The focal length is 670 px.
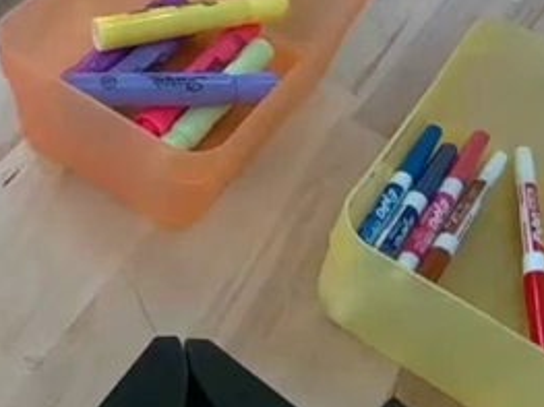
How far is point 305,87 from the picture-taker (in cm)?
39.9

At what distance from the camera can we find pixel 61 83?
0.953ft

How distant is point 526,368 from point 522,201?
138 millimetres

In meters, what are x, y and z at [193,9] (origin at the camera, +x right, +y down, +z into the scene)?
(-0.046, -0.111, 0.393)

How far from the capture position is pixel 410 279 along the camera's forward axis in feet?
0.900

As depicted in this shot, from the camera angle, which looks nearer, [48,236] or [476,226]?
[48,236]

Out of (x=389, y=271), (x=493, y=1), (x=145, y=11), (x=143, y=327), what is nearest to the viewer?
(x=389, y=271)

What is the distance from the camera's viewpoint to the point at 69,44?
0.367 meters

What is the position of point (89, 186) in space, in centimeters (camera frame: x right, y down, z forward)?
(-9.5, -0.9, 34.2)

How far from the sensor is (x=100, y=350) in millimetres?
288

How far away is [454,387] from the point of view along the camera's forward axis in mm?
311

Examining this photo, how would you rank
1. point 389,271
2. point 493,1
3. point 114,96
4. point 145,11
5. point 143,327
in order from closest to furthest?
1. point 389,271
2. point 143,327
3. point 114,96
4. point 145,11
5. point 493,1

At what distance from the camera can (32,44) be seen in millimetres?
335

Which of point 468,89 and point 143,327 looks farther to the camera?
point 468,89

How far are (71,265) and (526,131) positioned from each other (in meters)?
0.268

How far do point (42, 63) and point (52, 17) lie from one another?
24 mm

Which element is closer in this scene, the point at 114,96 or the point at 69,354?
the point at 69,354

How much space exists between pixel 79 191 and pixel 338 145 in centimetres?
15.2

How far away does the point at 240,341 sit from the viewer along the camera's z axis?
0.309 meters

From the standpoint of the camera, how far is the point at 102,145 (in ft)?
1.010

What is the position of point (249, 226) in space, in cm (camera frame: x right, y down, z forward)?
(-1.3, 1.2, 35.2)

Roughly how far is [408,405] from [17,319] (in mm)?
180
